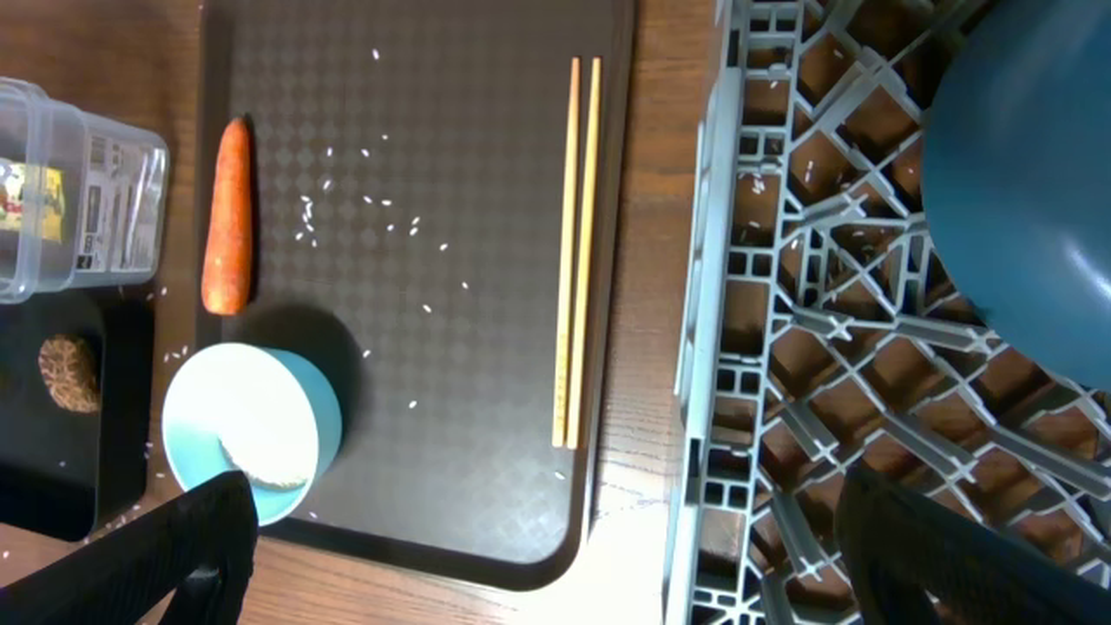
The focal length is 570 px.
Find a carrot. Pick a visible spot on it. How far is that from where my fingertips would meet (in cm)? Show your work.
Where the fingertips would meet: pixel (548, 516), depth ≈ 9.5 cm
Carrot: pixel (226, 278), depth ≈ 38.3 cm
Forward = object depth - fingertip depth = 38.3 - 9.5 = 28.8 cm
Right of the fingertips ≈ -22.0 cm
Down from the fingertips ≈ -5.6 cm
Distance = √(forward² + right² + down²) = √(28.8² + (-22.0)² + (-5.6)²) = 36.7 cm
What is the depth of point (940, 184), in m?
0.236
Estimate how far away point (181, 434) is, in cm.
38.3
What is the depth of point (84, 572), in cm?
6.2
